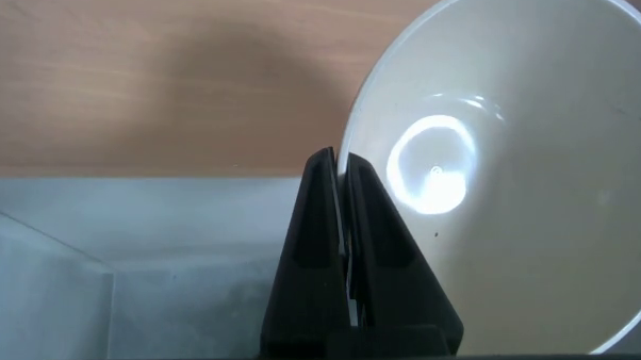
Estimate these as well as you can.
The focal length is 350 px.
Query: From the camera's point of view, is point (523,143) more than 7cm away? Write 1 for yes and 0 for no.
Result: 1
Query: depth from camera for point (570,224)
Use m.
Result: 0.159m
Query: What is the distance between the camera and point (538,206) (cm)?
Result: 16.6cm
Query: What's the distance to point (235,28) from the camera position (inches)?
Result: 8.8in
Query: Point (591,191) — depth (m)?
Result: 0.156m
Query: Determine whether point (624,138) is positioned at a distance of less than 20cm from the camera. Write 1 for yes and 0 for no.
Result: 1
